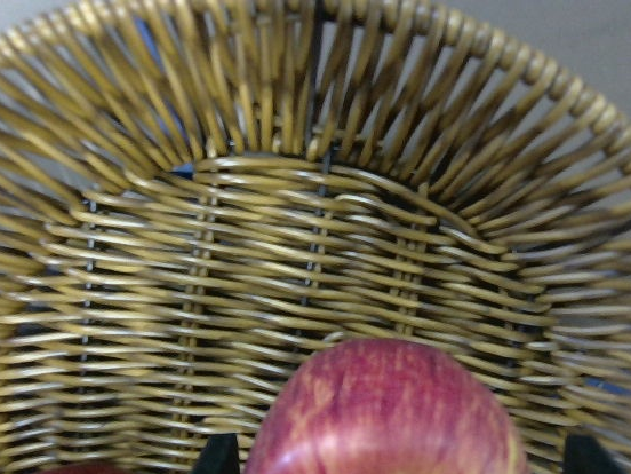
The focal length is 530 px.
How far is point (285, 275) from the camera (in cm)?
16.9
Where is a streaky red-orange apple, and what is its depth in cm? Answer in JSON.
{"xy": [384, 449], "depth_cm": 11.1}
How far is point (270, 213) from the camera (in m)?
0.165
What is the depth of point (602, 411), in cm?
17.0
